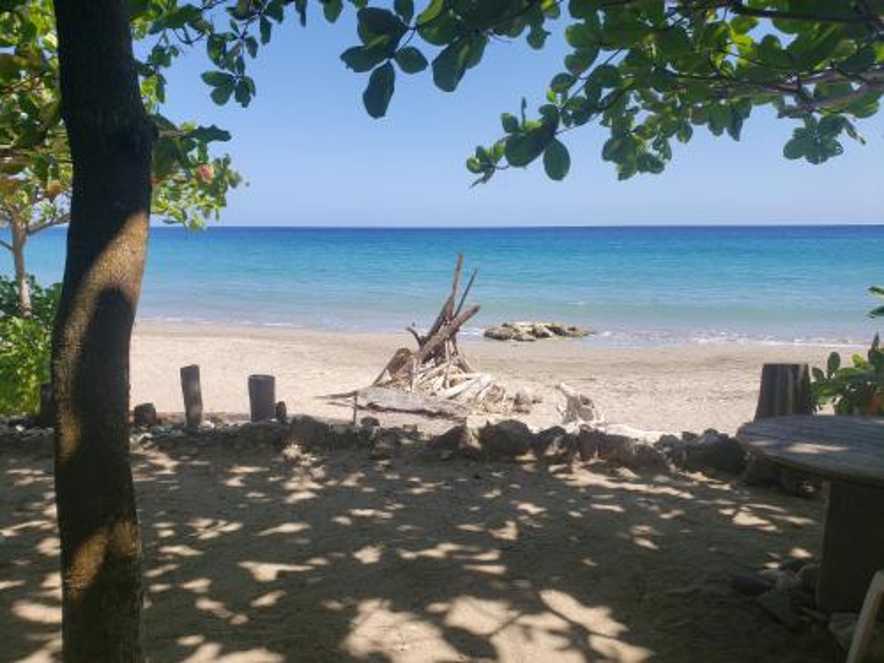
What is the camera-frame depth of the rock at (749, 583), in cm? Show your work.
Edge pixels: (730, 585), (773, 583)
Actual size parallel to the image plane ≈ 21.9 cm
Size in pixels = √((773 − 730)² + (585 − 583)²) = 43 px
Focal length ≈ 700 px
Depth = focal length × actual size / size in pixels = 700 × 21.9 / 43 = 356.5 cm
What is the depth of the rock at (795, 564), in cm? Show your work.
Edge pixels: (781, 562), (808, 563)
Actual size parallel to the image plane ≈ 14.9 cm
Size in pixels = √((808 − 781)² + (563 − 562)²) = 27 px
Depth = focal length × actual size / size in pixels = 700 × 14.9 / 27 = 386.3 cm
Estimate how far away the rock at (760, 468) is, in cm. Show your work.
Edge pixels: (742, 472), (778, 472)
Actual size parallel to the image plane ≈ 28.3 cm
Size in pixels = 778 − 742 = 36 px
Depth = focal length × actual size / size in pixels = 700 × 28.3 / 36 = 550.3 cm
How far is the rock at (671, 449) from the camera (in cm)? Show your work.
Edge pixels: (669, 433), (669, 468)
Actual size parallel to the image plane ≈ 30.7 cm
Size in pixels = 468 − 433 = 35 px
Depth = focal length × actual size / size in pixels = 700 × 30.7 / 35 = 614.0 cm
